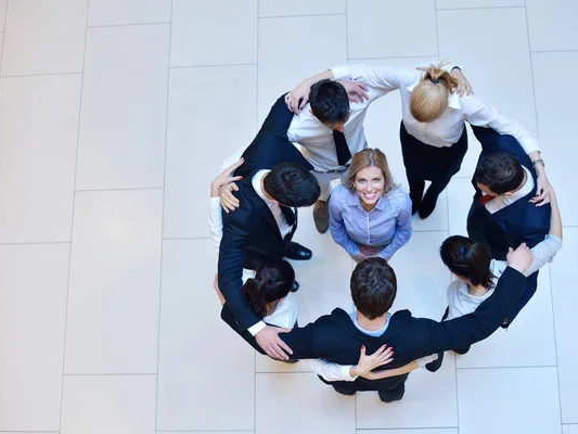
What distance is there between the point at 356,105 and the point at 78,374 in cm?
213

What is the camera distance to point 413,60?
10.6 feet

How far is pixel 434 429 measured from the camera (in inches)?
108

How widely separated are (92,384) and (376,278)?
195 cm

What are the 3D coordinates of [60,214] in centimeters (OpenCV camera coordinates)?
(-138, -2, 323)

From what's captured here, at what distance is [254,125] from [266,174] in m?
1.22

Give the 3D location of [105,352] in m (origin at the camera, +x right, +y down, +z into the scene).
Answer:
(-1.03, 0.76, 3.01)

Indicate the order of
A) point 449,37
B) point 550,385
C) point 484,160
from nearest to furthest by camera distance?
point 484,160, point 550,385, point 449,37

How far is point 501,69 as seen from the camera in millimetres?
3160

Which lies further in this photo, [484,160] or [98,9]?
[98,9]

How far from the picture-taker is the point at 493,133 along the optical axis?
7.29ft

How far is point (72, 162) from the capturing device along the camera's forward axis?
331 cm

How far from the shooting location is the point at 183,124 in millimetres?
3268

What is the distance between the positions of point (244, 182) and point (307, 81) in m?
0.53

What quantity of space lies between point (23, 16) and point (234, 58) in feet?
4.91

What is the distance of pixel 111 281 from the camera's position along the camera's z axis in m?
3.10

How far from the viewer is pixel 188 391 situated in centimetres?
291

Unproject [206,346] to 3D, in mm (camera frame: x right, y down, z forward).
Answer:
(-458, 721, 2959)

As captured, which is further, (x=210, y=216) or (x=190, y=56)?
(x=190, y=56)

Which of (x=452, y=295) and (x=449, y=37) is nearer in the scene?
(x=452, y=295)

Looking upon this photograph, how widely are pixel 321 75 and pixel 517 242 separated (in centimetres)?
107

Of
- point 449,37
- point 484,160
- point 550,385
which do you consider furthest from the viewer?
point 449,37

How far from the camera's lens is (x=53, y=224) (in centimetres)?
322
